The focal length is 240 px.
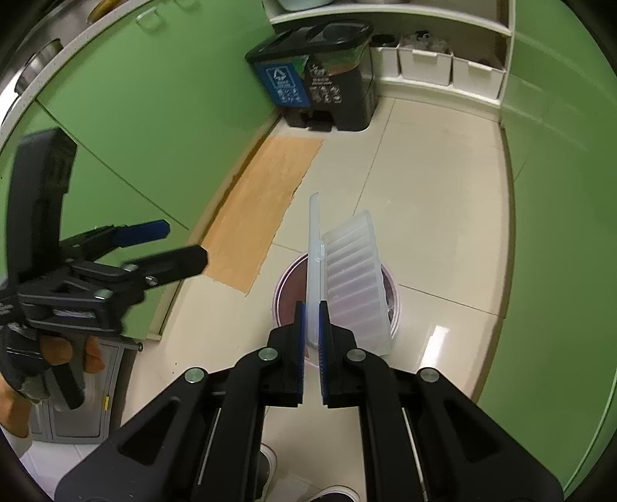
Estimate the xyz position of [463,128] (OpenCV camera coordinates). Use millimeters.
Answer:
(582, -457, 663)

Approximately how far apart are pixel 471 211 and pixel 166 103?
910mm

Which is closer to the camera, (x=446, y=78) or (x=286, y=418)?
(x=286, y=418)

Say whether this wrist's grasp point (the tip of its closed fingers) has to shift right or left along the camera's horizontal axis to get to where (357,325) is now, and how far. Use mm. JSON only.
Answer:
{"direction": "right", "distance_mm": 33}

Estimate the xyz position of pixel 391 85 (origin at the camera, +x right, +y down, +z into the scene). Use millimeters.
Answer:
(344, -680, 763)

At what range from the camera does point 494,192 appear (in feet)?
1.795

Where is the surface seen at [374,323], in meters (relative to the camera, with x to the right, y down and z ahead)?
(0.046, 0.051, 0.156)

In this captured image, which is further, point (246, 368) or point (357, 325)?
point (357, 325)

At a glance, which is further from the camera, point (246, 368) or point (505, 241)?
point (505, 241)

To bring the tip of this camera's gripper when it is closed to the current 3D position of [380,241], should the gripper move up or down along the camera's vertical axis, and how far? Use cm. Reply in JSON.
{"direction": "up", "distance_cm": 6.0}

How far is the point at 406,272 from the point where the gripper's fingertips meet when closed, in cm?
48.8

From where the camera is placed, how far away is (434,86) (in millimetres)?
668

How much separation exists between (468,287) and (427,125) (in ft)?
1.964

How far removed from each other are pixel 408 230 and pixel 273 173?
1.637ft

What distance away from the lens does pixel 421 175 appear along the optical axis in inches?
25.23

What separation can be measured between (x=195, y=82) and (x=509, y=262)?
1.029 meters

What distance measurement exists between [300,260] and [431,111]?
2.702 feet

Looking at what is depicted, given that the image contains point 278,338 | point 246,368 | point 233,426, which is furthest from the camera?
point 278,338

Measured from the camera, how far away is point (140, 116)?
0.426m

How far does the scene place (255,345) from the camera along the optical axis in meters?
0.595

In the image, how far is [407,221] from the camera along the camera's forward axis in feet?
1.974

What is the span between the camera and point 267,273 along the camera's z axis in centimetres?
66.8

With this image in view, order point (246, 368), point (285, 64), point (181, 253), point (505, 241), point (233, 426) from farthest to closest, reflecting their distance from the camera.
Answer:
point (285, 64) > point (505, 241) > point (181, 253) > point (246, 368) > point (233, 426)

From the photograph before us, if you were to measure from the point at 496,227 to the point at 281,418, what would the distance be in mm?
775

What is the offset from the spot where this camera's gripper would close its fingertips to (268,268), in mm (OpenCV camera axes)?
(-115, 17, 543)

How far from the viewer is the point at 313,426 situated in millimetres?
467

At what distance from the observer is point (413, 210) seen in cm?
60.8
